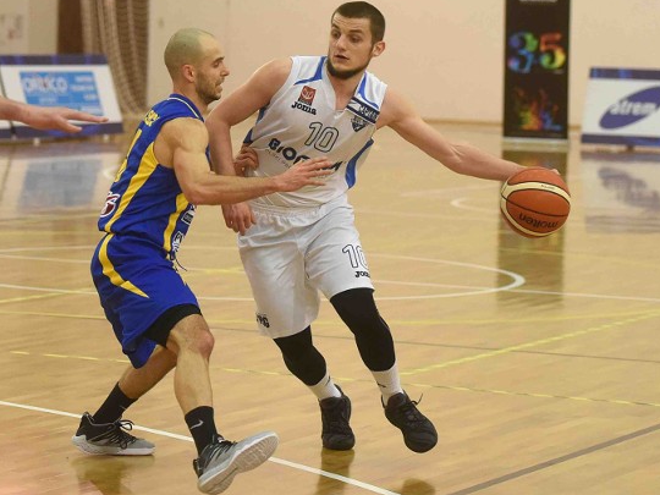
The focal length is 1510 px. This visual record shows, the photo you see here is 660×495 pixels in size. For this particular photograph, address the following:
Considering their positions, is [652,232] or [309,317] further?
[652,232]

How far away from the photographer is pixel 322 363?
256 inches

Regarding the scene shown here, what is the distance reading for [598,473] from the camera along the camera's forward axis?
239 inches

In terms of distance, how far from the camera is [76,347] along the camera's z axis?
8595mm

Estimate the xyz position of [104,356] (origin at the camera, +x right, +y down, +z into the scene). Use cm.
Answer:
(-125, 60, 837)

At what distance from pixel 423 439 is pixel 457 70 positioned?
25.2 m

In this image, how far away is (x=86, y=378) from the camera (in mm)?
7772

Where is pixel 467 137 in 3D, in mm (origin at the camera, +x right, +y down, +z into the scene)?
(2441, -1953, 26824)

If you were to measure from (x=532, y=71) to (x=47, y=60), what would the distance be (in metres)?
7.87

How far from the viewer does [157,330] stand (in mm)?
5681

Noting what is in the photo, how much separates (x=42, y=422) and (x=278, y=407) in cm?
112

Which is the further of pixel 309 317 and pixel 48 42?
pixel 48 42

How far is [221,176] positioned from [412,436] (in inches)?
56.4

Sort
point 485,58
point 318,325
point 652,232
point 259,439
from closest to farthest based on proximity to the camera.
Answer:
point 259,439 < point 318,325 < point 652,232 < point 485,58

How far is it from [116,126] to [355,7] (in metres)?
18.9

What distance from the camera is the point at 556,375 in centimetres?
806

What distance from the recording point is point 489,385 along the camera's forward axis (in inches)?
307

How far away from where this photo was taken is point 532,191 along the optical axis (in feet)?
22.3

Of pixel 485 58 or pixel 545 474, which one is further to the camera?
pixel 485 58

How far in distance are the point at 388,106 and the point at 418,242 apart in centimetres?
712

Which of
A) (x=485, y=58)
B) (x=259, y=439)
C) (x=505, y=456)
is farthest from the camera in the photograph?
(x=485, y=58)

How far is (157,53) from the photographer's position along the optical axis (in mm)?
33761

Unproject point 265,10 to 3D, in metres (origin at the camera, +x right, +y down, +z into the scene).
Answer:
(-1.39, -5.15, 32.80)
